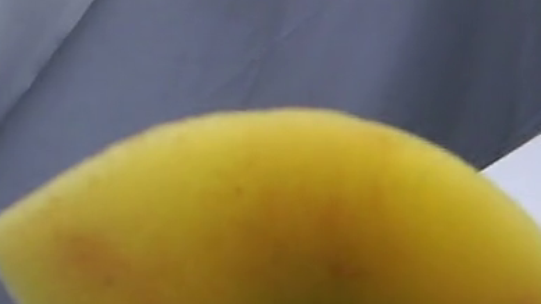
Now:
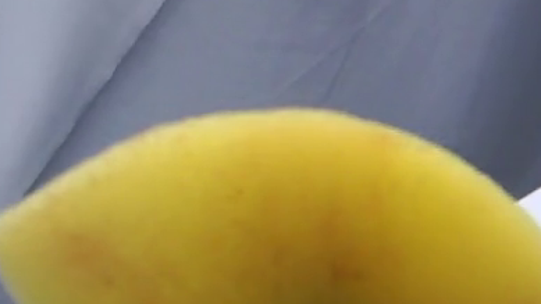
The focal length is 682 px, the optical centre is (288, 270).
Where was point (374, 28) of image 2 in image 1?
[288, 42]
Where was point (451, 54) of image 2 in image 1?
[360, 68]
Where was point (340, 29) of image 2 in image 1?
[255, 43]
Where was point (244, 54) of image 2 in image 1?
[163, 66]
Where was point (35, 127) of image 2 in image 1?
out of view
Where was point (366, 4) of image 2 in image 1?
[280, 20]
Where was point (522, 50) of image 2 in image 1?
[425, 65]
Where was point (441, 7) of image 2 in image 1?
[350, 24]
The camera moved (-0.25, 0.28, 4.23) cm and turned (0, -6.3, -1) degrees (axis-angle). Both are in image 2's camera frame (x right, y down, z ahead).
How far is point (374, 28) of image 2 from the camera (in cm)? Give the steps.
Same point in image 1: (288, 42)
Lens distortion: small
With the camera's turn undone = (288, 42) rotated by (0, 6.3, 1) degrees = (367, 41)
Disparity in y = 41 - 28 = 13 px
Pixels from centre = 41 - 270 = -229 px
Depth = (focal length × move down - pixels from centre × move ahead) / disparity = (682 × 0.28 - (-229) × 4.23) / 13 = (190.96 - (-968.67)) / 13 = 1159.63 / 13 = 89.2 cm
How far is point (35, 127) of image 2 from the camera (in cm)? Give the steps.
Same point in image 1: out of view, so can't triangulate
Depth by eye ≈ 76.3 cm
